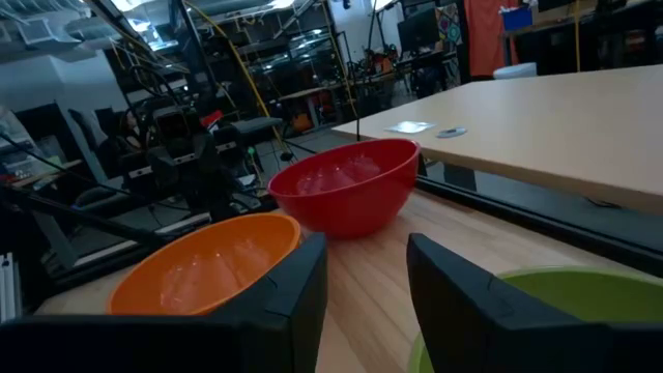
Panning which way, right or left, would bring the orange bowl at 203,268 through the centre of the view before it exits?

left

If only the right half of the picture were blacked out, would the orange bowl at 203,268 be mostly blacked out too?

no

